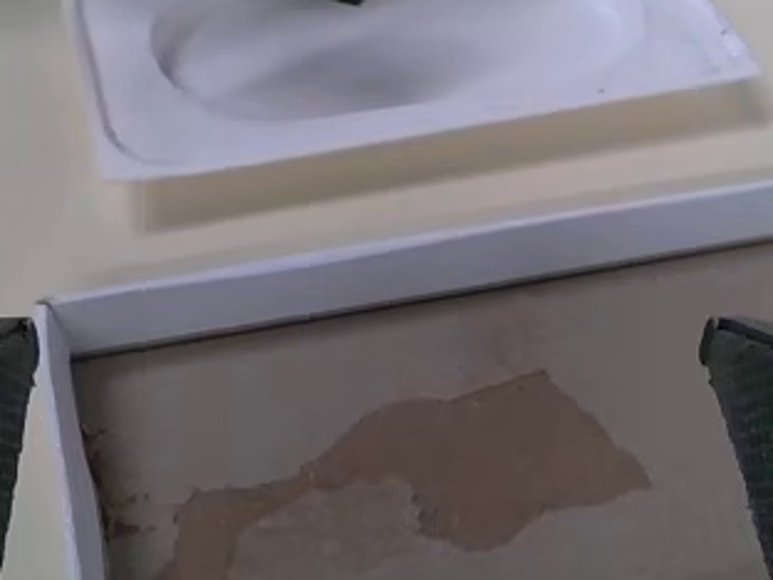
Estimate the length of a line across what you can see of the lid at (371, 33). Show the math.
Real size ≈ 17.6 cm
Endpoints: (79, 63), (708, 0)
Size in pixels = √((708 − 79)² + (63 − 0)²) = 632 px
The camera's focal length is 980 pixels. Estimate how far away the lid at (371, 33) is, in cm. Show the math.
Distance = focal length × real size / size in pixels = 980 × 17.6 / 632 = 27.3 cm
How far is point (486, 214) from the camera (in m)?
0.23
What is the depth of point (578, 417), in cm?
19.7
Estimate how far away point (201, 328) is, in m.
0.20
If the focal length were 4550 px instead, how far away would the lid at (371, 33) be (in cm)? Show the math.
Distance = focal length × real size / size in pixels = 4550 × 17.6 / 632 = 126.7 cm
